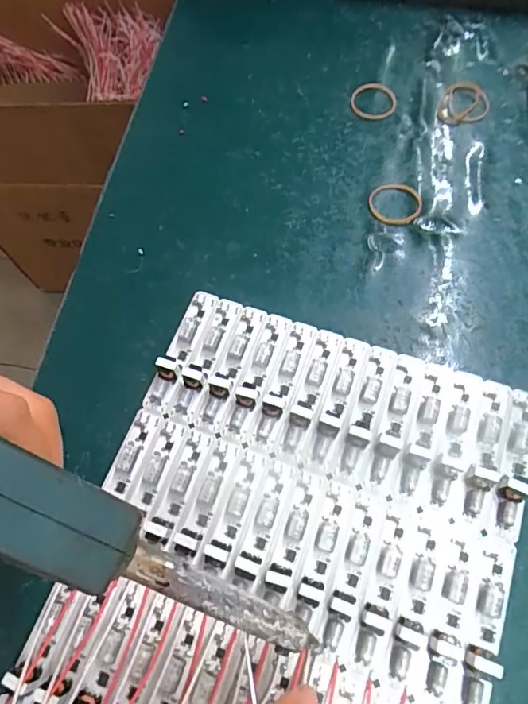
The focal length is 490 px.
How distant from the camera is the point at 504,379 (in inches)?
10.06

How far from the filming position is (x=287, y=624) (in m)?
0.18

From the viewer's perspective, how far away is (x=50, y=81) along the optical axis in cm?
92.6

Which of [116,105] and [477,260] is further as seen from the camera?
[116,105]

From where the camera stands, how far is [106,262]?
300 millimetres

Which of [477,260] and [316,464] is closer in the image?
[316,464]

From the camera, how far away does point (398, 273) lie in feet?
0.94

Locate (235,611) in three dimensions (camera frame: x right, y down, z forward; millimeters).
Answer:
(-10, 91, 172)

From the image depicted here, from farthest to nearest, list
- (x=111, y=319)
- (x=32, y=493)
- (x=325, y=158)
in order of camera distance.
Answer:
(x=325, y=158)
(x=111, y=319)
(x=32, y=493)

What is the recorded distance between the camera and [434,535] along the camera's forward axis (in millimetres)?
228

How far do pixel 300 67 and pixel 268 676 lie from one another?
0.39m

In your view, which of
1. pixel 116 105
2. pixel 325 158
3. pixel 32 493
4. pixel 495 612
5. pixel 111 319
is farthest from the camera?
pixel 116 105

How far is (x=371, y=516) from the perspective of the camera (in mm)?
233

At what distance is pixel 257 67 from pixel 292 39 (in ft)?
0.16

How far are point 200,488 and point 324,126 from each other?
0.818 feet

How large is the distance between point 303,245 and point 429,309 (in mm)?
84

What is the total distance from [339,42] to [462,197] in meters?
0.17

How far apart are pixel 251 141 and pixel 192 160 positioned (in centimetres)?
4.3

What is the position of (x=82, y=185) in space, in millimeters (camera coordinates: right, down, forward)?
(-295, -271, 793)

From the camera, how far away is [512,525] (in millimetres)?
225

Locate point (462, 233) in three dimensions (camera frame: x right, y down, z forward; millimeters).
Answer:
(120, -72, 295)

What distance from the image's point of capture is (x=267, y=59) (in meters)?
0.38

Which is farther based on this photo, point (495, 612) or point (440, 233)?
point (440, 233)
